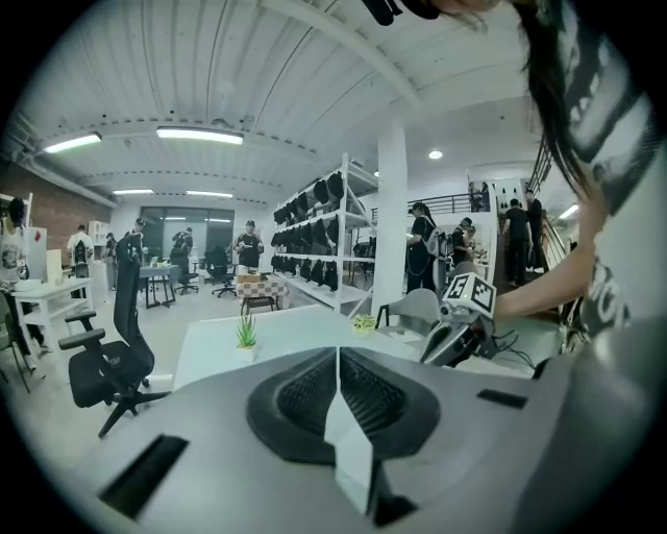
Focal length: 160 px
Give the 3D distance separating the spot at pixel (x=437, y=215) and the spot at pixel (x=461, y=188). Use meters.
1.542 m or so.

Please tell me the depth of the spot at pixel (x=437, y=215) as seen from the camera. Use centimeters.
It's 589.7 cm away.

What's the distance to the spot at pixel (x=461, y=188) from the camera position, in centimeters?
That's 500.1 cm.

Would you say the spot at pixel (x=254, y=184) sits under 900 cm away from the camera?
yes

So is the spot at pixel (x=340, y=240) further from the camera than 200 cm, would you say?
no

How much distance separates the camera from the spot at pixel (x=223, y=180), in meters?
I'd say 3.334 m.

